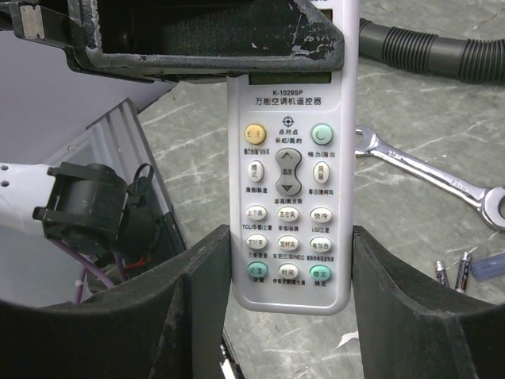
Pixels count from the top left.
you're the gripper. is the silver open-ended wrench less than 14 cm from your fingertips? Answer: No
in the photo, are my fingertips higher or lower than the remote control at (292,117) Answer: Lower
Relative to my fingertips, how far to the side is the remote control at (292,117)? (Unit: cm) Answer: 0.1 cm right
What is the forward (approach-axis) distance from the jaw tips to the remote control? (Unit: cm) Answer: 2.0 cm
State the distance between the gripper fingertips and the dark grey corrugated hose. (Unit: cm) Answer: 36.4 cm
